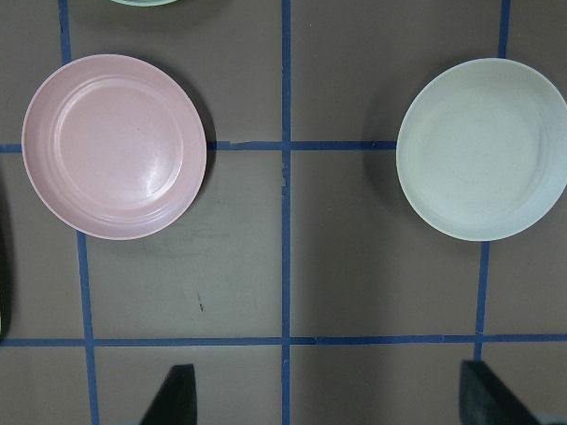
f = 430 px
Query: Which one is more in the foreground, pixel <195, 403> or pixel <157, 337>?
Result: pixel <195, 403>
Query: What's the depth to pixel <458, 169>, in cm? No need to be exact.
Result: 50 cm
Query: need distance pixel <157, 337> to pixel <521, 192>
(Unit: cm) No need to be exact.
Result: 47 cm
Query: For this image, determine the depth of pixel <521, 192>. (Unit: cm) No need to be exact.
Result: 50 cm
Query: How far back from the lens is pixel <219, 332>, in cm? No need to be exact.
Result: 54 cm
